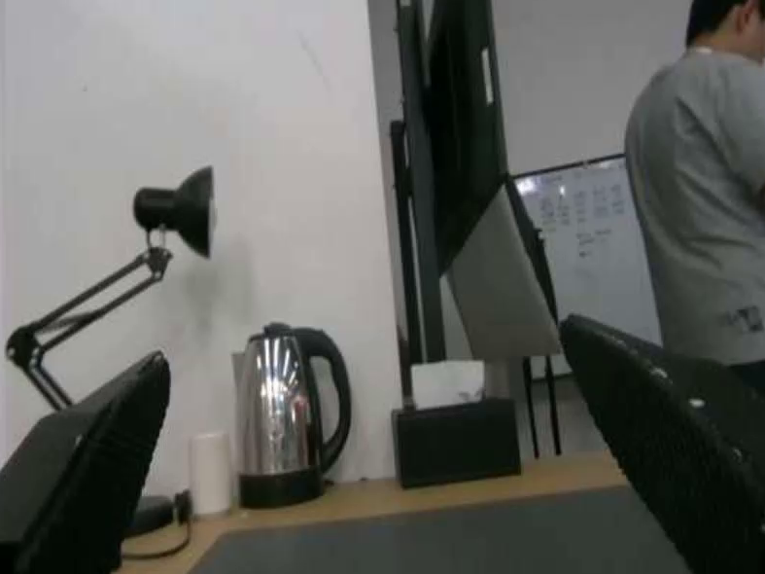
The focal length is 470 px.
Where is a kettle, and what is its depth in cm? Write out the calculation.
Pixel: (285, 455)
Opposite edges: (236, 416), (350, 416)
Size in the image = 350 - 236 = 114 px
Physical size ≈ 20.2 cm
Depth = focal length * physical size / size in the image = 470 * 20.2 / 114 = 83.3 cm
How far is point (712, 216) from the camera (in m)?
1.192
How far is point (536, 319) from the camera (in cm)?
180.6
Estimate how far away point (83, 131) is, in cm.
101.5
